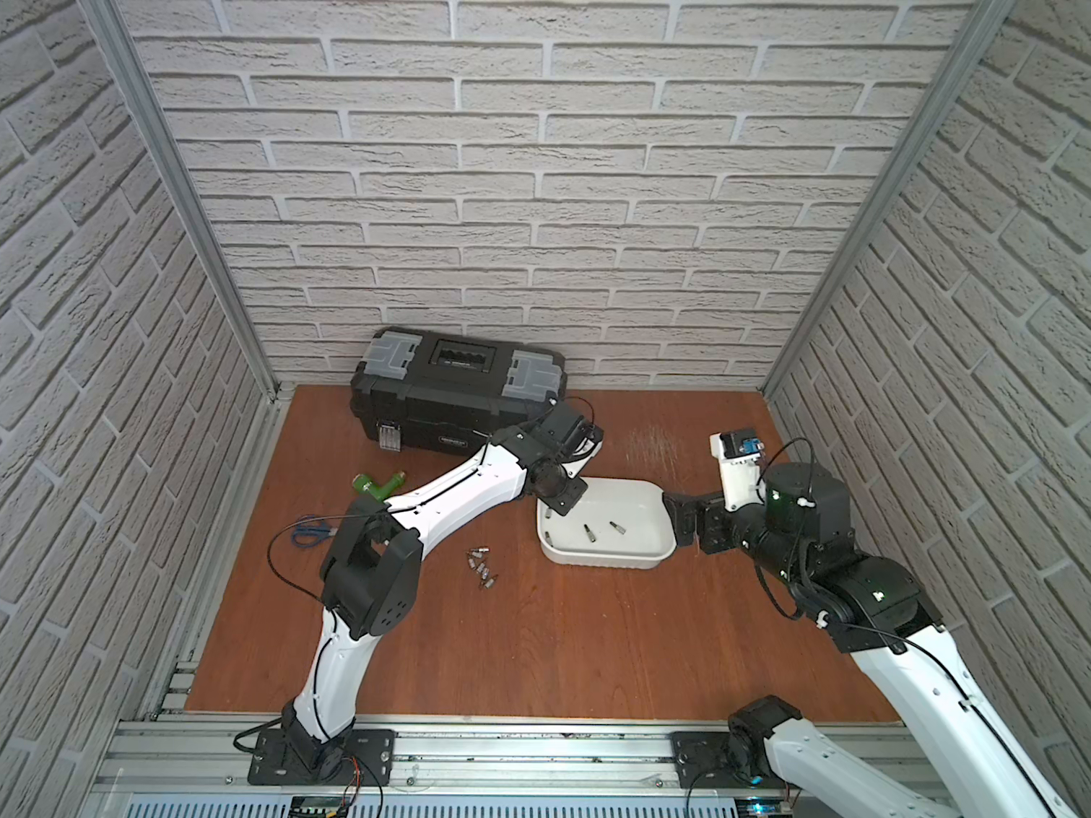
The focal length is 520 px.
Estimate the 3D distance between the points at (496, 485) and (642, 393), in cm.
72.4
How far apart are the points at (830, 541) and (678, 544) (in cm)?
17.9
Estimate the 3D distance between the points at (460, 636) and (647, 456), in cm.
53.5
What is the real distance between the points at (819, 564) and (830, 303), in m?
0.769
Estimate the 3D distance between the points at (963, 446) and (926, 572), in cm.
20.8
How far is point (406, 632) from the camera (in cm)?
87.5
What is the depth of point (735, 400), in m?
1.216
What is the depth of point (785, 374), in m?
1.189
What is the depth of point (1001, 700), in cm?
69.5
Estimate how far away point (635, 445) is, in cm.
112.7
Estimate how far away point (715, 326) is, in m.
1.133
